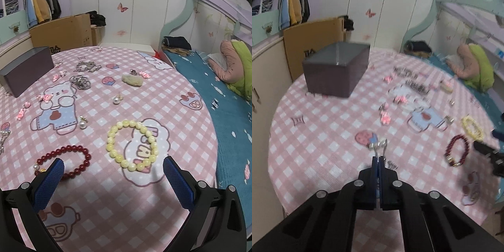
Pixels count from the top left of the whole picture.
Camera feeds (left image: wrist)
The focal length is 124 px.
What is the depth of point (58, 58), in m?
0.334
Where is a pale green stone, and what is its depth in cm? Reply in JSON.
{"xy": [132, 80], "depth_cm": 22.8}
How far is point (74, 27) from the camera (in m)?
0.635
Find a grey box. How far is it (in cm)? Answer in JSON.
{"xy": [26, 70], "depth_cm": 21.7}
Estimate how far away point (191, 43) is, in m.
1.114
